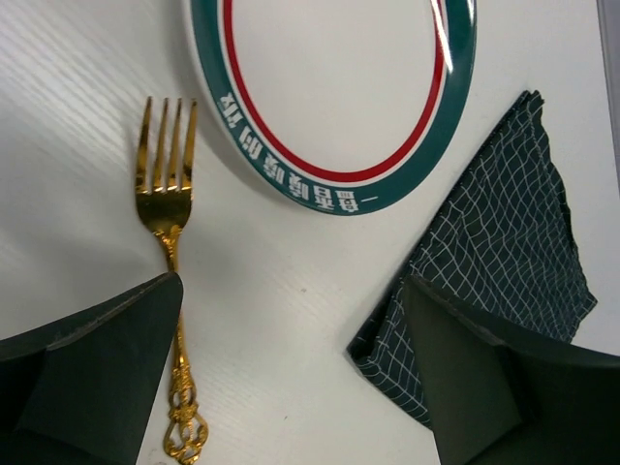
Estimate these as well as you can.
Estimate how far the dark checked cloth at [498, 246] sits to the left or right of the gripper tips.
Relative to the jaws, the side-to-side position of the dark checked cloth at [498, 246] is 19.1 cm right.
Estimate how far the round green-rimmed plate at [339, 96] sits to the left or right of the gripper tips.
Relative to the jaws, the side-to-side position of the round green-rimmed plate at [339, 96] is 2.5 cm right.
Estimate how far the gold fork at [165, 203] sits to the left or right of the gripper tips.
Relative to the jaws, the side-to-side position of the gold fork at [165, 203] is 6.2 cm left.
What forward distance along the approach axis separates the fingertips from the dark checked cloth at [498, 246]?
Measured along the approach axis, the fingertips are short of the dark checked cloth at [498, 246] by 14.5 cm.
